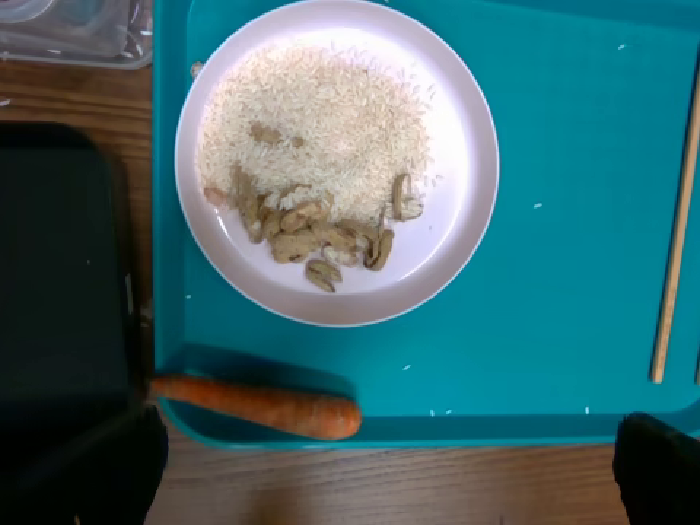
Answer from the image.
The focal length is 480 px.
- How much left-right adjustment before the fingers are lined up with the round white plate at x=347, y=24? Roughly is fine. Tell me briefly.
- Estimate: 25 mm left.
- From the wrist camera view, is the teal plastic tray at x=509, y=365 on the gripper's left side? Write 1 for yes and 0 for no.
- 0
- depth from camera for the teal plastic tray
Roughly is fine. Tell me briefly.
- About 330 mm.
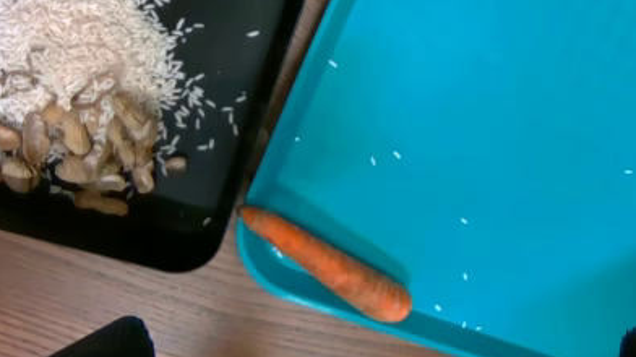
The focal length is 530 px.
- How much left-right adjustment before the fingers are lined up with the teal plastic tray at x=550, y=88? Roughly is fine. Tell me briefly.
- Estimate: 106 mm right.
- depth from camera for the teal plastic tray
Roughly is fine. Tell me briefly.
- About 343 mm.
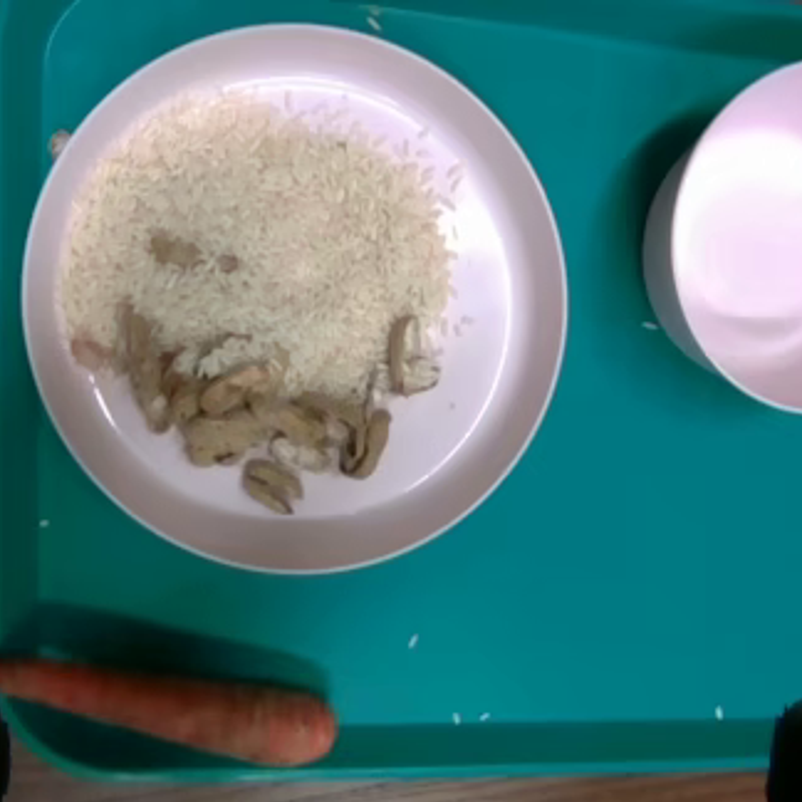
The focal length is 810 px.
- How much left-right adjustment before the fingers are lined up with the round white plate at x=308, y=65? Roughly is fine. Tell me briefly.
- Estimate: 28 mm left.
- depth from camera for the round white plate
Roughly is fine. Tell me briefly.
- About 271 mm.
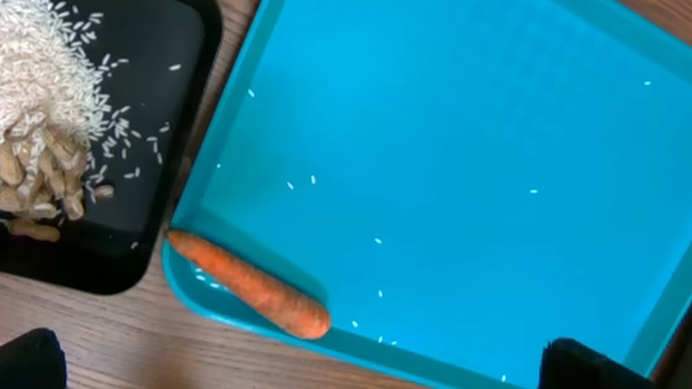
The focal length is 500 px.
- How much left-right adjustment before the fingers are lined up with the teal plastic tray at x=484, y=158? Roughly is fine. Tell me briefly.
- Estimate: 128 mm right.
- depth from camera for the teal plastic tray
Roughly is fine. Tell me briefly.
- About 355 mm.
